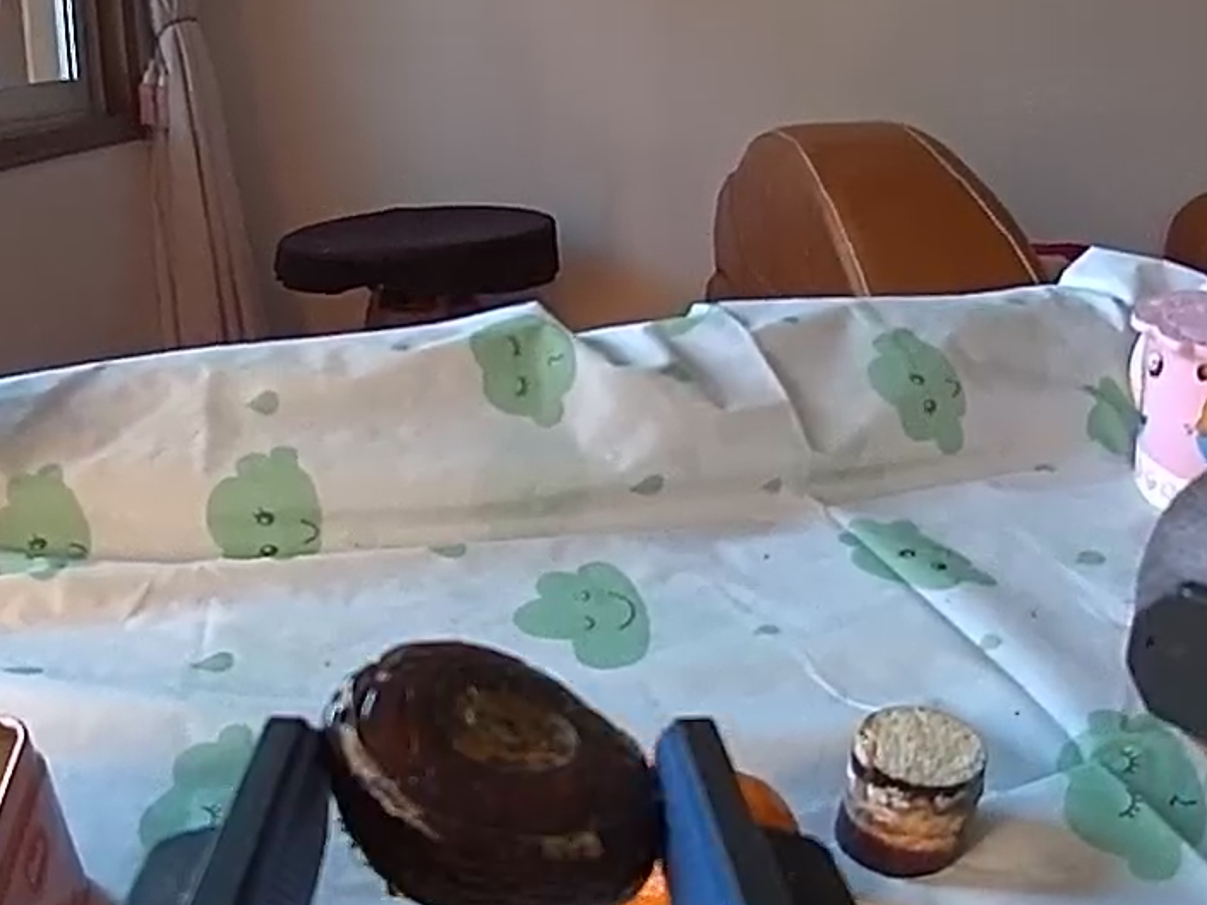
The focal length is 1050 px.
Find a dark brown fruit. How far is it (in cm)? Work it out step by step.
Position in the image: (503, 806)
Opposite edges: (336, 704), (641, 882)
Span in the image = sqrt((641 - 336)^2 + (882 - 704)^2) = 353 px
Real span ≈ 3.9 cm
Distance from the camera = focal length * real span / span in the image = 1050 * 3.9 / 353 = 11.6 cm
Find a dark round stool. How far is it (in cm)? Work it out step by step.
Position in the image: (427, 264)
Opposite edges: (279, 279), (558, 245)
Span in the image = sqrt((558 - 279)^2 + (279 - 245)^2) = 281 px
Real span ≈ 57.3 cm
Distance from the camera = focal length * real span / span in the image = 1050 * 57.3 / 281 = 214.1 cm
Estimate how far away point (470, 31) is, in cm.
235.5
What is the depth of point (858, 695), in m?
0.289
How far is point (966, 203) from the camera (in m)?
1.290
